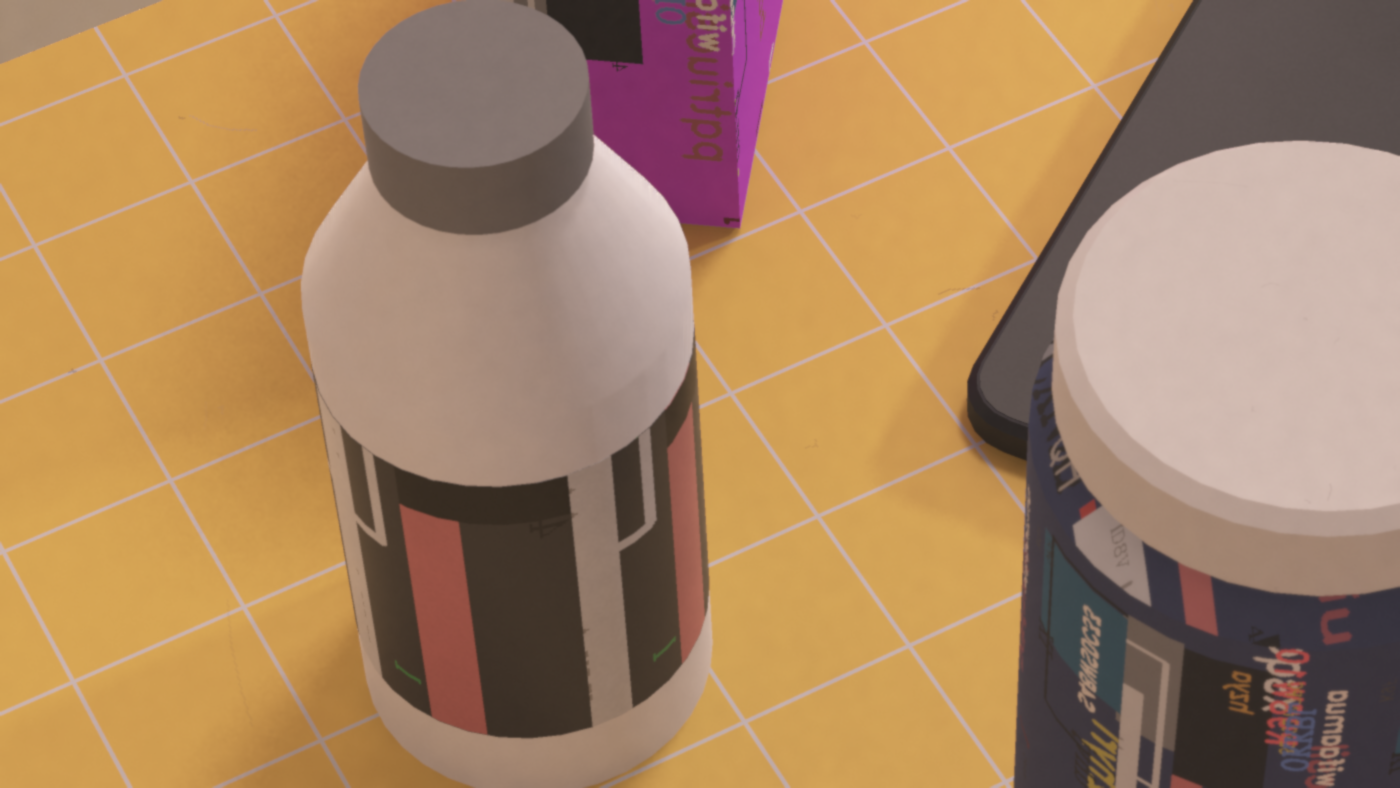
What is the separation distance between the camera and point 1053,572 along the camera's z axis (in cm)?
48.3

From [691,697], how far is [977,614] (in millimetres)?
47

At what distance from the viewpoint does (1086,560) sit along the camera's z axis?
1.546 feet

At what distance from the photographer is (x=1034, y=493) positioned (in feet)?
1.583

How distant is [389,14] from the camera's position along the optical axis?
0.714 meters

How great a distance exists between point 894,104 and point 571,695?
0.490 feet

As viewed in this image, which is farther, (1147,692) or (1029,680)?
(1029,680)

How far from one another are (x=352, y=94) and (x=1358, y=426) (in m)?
0.285

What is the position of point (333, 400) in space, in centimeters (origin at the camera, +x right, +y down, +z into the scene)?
(-5.0, 0.1, 55.6)

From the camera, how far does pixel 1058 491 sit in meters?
0.475

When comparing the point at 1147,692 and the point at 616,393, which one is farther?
the point at 616,393

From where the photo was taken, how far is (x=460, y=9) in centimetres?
53.7

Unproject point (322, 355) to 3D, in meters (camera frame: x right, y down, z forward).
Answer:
(-0.051, -0.005, 0.551)

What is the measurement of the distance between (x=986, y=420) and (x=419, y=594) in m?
0.111

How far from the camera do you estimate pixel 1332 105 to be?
26.81 inches

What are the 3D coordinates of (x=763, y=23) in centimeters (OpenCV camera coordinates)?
(1.1, -6.2, 68.5)

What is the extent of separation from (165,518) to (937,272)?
0.435ft

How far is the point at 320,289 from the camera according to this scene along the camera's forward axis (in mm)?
552

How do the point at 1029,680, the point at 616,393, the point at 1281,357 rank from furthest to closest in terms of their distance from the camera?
the point at 616,393 → the point at 1029,680 → the point at 1281,357

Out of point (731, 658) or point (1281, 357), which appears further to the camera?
point (731, 658)

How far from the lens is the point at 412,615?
22.91 inches

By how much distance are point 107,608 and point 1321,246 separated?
0.236m

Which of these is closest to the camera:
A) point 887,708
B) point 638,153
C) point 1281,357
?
point 1281,357
